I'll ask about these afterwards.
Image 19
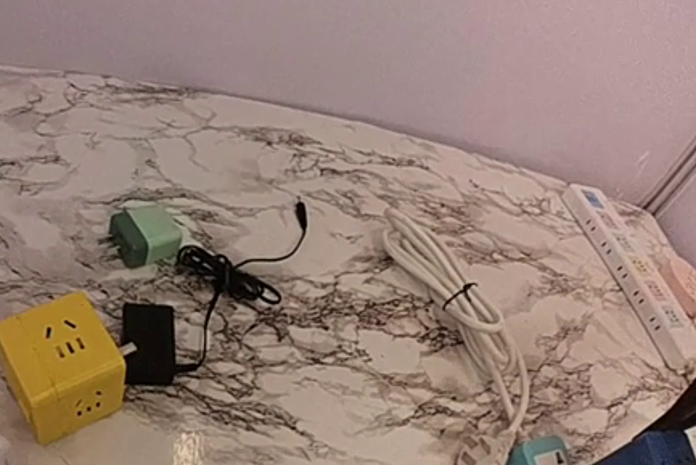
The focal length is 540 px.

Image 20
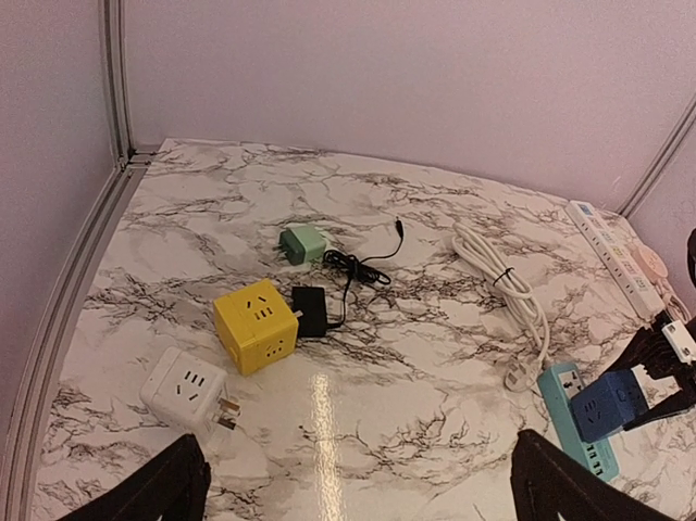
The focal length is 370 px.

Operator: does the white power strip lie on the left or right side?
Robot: Right
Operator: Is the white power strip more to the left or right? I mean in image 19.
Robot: Right
